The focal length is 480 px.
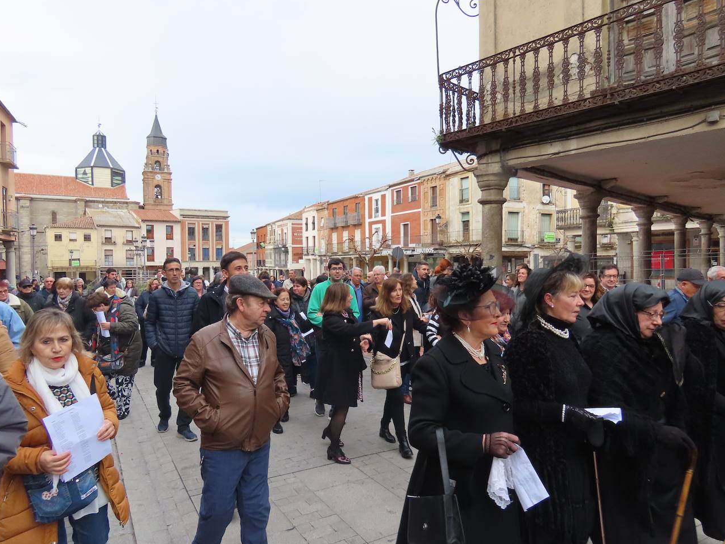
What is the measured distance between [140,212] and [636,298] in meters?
80.9

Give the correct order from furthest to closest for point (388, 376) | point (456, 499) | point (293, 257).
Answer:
point (293, 257), point (388, 376), point (456, 499)

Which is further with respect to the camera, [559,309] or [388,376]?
[388,376]

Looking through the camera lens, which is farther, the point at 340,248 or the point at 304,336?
the point at 340,248

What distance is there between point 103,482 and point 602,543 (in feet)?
8.87

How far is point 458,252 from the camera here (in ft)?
122

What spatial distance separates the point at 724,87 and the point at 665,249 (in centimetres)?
1841

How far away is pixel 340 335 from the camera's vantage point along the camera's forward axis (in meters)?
4.77

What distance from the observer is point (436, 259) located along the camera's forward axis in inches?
1600

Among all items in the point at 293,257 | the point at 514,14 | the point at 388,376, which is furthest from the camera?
the point at 293,257

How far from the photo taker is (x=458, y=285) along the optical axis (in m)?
2.34

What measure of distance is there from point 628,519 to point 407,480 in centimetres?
204

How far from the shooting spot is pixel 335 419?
4760 mm

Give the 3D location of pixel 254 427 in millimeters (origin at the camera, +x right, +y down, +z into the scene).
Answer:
(-649, 931, 2870)

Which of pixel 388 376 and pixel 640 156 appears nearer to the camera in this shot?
pixel 388 376

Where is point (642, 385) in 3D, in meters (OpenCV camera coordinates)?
(1.51, 0.61, 2.62)

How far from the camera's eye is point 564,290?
2.62 meters

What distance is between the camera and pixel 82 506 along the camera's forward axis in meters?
2.38

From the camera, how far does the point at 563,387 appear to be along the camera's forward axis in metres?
2.42

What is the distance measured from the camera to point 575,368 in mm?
2515

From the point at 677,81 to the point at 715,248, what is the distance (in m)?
16.1

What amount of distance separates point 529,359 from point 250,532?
1.89 metres

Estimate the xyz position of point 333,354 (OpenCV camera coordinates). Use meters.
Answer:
(-0.30, 0.85, 4.94)
